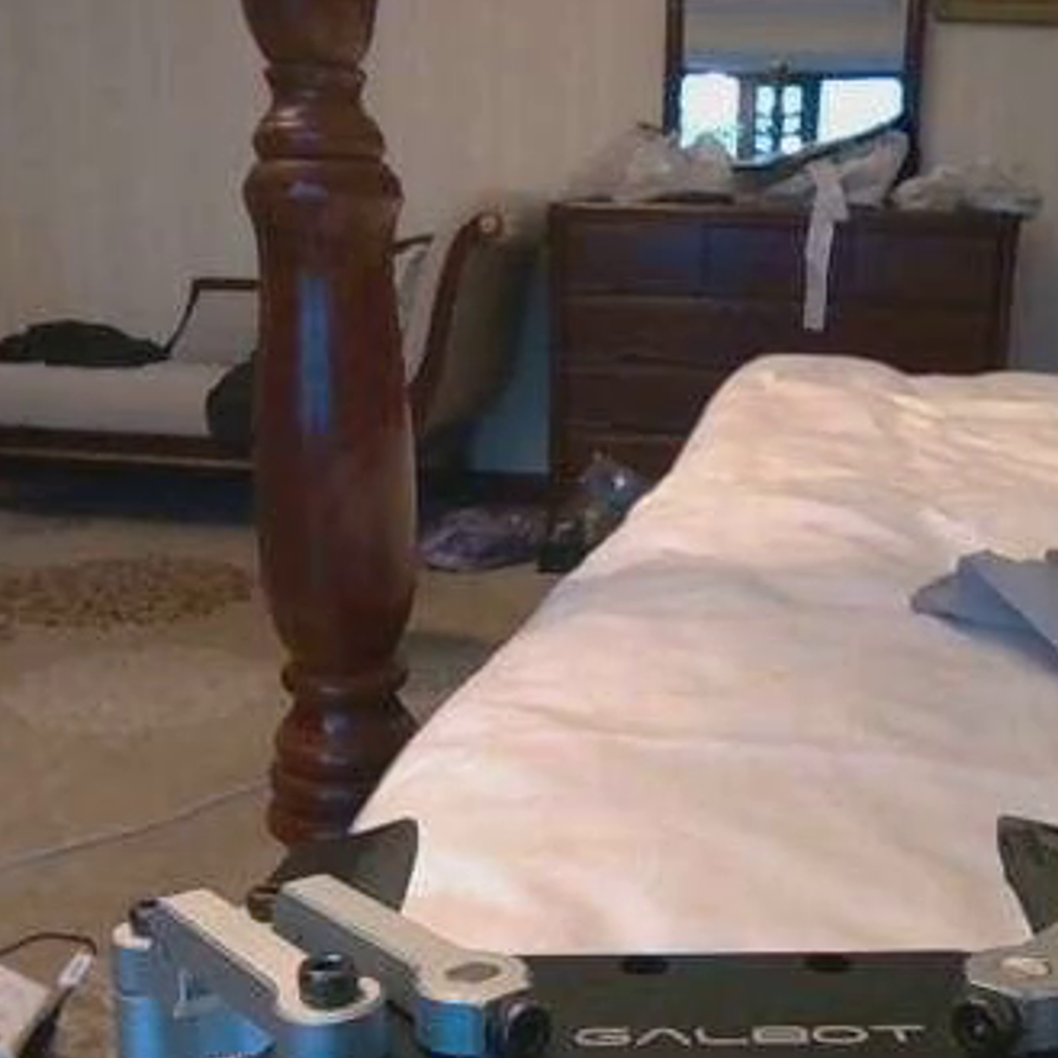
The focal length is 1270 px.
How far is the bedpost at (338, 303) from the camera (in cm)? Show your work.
Actual size ≈ 7.8 cm
Opposite edges: (259, 307), (397, 301)
Apparent size = √((397 − 259)² + (307 − 301)²) = 138 px
Depth = focal length × actual size ÷ apparent size = 1270 × 7.8 ÷ 138 = 71.8 cm
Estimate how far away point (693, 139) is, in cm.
353.1
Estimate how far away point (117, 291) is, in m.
3.916
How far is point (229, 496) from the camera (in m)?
3.720
